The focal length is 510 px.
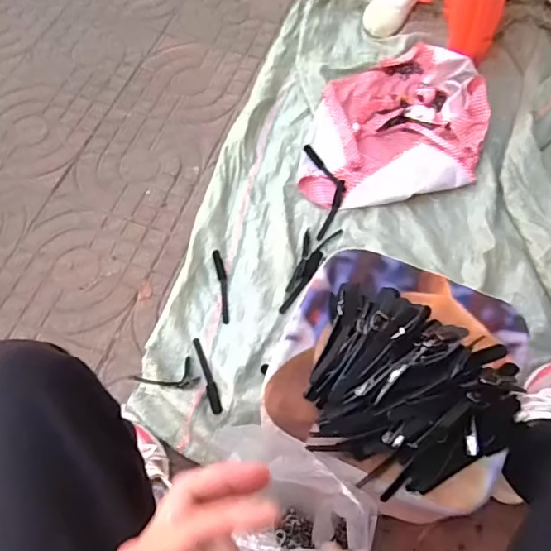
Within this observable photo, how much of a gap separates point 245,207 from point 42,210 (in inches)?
15.38

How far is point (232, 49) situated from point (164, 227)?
0.530 meters

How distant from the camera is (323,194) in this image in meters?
1.004

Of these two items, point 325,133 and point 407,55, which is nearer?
point 325,133

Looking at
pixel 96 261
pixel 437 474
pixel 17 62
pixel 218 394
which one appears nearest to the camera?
pixel 437 474

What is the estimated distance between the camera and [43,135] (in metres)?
1.091

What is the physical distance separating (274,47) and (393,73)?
28.4 cm

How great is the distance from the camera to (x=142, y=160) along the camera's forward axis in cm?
106.4

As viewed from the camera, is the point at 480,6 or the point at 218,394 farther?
the point at 480,6

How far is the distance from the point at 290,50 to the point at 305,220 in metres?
0.472

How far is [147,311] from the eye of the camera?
2.938ft

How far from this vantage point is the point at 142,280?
3.039ft

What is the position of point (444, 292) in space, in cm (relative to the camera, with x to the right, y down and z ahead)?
(20.7, 2.1, 62.7)

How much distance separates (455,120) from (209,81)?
0.553 meters

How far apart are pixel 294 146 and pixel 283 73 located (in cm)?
21.8

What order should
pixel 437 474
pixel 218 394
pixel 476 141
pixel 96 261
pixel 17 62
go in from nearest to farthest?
pixel 437 474 → pixel 218 394 → pixel 96 261 → pixel 476 141 → pixel 17 62

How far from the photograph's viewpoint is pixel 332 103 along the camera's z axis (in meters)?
1.111

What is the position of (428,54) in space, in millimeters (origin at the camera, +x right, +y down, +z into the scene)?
(345, -497, 1153)

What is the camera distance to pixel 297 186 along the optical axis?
101.8cm

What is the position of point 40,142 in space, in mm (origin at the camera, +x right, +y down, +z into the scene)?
(-492, -279, 1077)

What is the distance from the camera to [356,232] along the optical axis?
97.2 centimetres

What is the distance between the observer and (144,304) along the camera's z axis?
902mm
